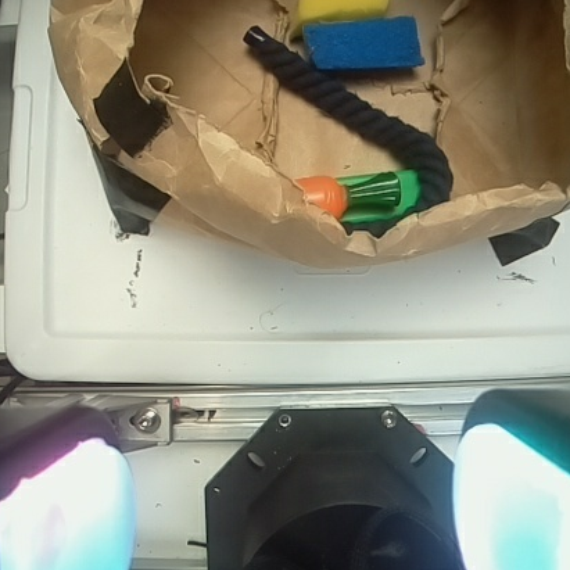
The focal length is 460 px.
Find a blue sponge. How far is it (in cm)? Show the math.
Location: (365, 45)
Endpoints: (307, 46), (419, 43)
Apparent size = √((419 - 307)² + (46 - 43)²) = 112 px
True size ≈ 6.8 cm
Distance from the camera = focal length × true size / apparent size = 460 × 6.8 / 112 = 27.9 cm
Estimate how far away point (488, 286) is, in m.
0.28
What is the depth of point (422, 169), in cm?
26.8
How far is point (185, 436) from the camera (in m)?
0.28
